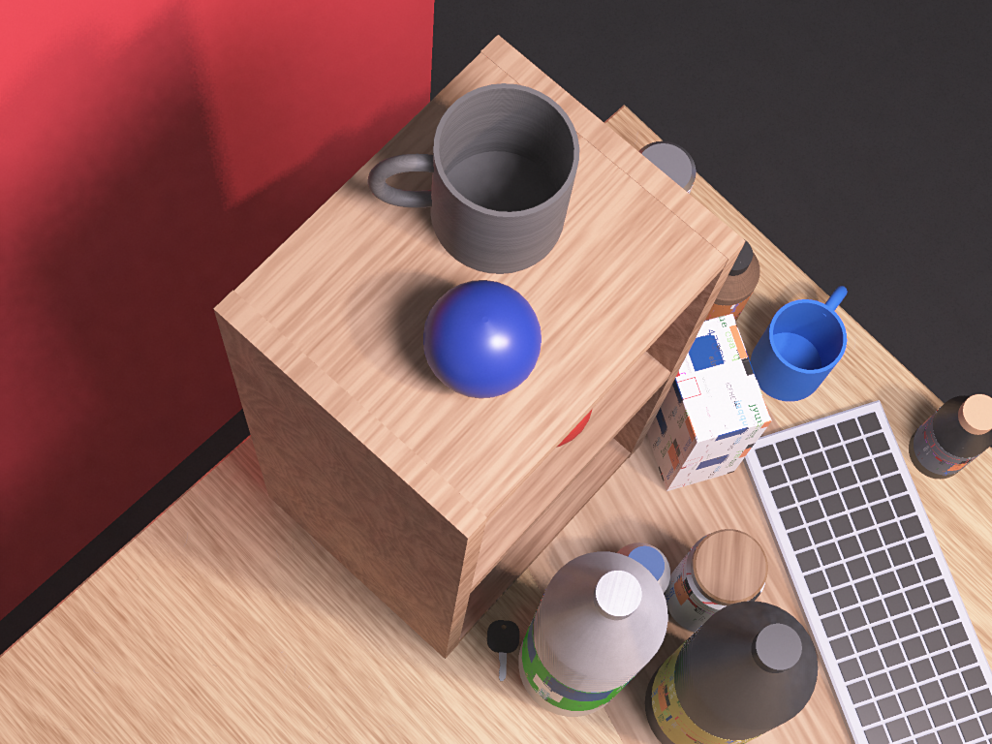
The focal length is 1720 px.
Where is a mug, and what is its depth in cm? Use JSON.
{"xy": [801, 345], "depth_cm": 150.4}
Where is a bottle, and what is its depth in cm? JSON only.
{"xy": [733, 677], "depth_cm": 114.8}
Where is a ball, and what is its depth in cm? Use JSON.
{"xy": [481, 339], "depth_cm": 93.6}
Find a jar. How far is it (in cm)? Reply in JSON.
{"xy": [716, 576], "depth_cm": 130.4}
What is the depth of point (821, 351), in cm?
149.2
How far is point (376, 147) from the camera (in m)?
1.97
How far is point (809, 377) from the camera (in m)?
1.43
